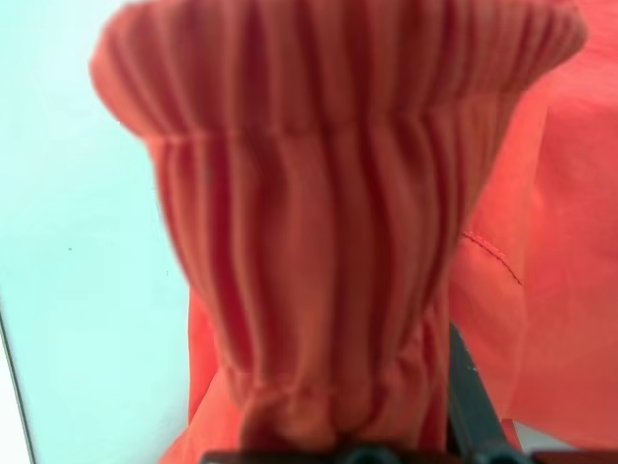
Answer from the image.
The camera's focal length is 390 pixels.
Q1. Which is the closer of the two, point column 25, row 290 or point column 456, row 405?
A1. point column 456, row 405

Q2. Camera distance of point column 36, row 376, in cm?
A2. approx. 25.3 cm

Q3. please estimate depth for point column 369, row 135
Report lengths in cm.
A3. approx. 5.3 cm

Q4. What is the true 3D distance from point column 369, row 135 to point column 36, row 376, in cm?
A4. approx. 29.7 cm

